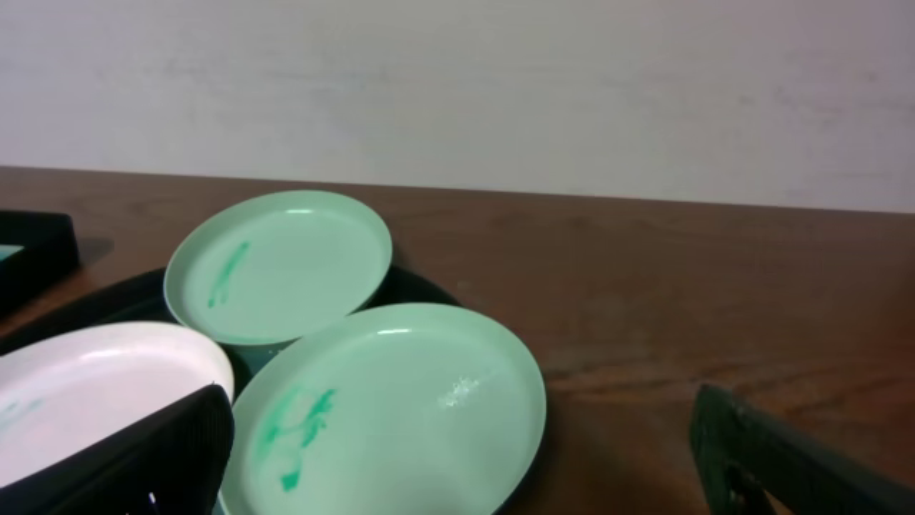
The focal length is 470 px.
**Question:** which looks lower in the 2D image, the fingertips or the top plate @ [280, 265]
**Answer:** the fingertips

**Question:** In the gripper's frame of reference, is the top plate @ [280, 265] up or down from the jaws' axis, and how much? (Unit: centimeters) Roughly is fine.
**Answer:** 11 down

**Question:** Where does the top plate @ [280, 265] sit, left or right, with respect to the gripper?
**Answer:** left

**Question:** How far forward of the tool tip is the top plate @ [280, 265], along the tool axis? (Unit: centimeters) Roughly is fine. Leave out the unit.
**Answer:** 30

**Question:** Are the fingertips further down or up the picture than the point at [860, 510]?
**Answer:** up

